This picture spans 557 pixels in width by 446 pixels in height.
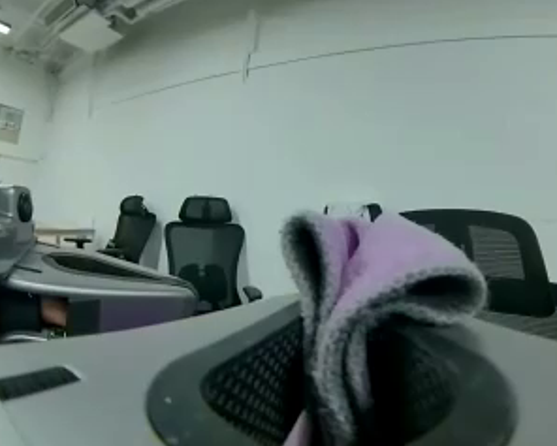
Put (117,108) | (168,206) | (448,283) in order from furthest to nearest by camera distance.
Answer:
(117,108)
(168,206)
(448,283)

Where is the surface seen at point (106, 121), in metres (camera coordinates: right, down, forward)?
(-1.931, -1.006, 2.880)

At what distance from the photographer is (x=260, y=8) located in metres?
1.89

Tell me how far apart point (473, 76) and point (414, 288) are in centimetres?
169.2

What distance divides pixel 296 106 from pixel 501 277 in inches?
63.49

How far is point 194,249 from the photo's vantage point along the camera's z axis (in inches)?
74.54

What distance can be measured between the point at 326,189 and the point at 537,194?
3.802 feet

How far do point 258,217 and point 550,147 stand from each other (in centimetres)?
175.7

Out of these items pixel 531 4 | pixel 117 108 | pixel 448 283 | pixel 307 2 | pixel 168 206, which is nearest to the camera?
pixel 448 283

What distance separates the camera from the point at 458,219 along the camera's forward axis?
44.3 centimetres

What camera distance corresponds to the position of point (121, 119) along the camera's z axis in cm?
272.2

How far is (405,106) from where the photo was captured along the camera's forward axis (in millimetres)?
1378

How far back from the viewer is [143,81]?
256.5 cm

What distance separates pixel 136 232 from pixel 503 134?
105.44 inches

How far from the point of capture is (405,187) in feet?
4.62

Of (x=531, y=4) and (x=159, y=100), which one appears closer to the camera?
(x=531, y=4)

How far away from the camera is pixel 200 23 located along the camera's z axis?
2.21 metres

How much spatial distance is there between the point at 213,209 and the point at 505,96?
191.1cm

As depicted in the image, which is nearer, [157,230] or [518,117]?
[518,117]

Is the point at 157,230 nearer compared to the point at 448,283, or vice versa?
the point at 448,283

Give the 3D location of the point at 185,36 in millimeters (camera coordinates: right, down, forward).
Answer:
(-950, -1661, 2300)

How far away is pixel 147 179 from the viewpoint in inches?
96.41

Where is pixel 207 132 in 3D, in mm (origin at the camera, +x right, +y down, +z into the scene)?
(-552, -661, 2104)
